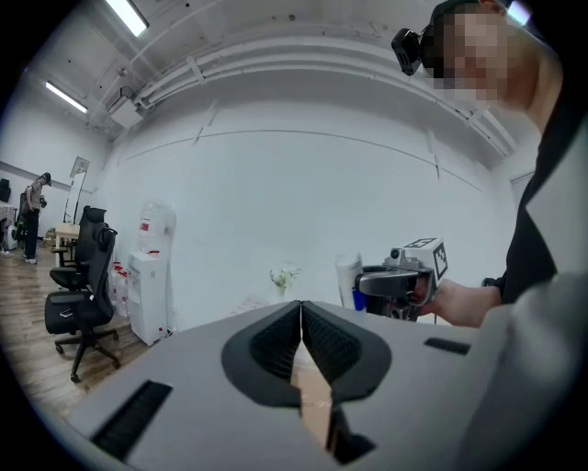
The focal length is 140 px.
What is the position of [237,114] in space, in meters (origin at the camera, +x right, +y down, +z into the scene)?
(-0.632, -1.312, 1.172)

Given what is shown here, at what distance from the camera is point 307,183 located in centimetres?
100.9

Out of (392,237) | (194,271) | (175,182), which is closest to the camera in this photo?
(392,237)

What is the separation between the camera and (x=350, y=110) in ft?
3.519

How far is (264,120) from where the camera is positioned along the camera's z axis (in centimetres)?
112.2

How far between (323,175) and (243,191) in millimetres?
641

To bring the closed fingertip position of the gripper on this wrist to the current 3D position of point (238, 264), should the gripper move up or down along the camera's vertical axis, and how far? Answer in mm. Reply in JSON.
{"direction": "down", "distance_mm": 174}

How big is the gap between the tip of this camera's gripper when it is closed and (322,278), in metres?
0.880

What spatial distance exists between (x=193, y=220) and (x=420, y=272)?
56.17 inches

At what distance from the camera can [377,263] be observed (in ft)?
2.981

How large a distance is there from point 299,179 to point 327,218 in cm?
36.3

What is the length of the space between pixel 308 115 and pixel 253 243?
4.236ft

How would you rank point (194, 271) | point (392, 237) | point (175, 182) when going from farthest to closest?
point (175, 182)
point (194, 271)
point (392, 237)

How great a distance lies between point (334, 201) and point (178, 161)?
5.584 feet

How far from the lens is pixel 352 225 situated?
95.1cm

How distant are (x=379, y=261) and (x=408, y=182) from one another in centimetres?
72.6

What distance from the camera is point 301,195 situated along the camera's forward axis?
39.49 inches

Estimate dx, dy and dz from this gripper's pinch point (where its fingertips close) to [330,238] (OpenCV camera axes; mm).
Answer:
(237, -23, 845)

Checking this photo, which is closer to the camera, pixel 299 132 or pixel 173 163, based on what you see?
pixel 299 132

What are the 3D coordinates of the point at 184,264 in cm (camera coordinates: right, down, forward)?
(-99.4, 27.0, 103.5)

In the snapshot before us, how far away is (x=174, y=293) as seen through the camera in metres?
1.016

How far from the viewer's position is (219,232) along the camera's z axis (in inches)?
40.61

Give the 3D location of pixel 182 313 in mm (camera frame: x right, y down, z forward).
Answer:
(-1065, 745, 990)

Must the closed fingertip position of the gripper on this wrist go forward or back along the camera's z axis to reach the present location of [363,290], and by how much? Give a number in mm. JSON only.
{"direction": "forward", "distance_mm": 46}

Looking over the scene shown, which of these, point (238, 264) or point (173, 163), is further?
point (173, 163)

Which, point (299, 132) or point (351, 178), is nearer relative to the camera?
point (351, 178)

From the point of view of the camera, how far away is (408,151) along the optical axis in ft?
3.198
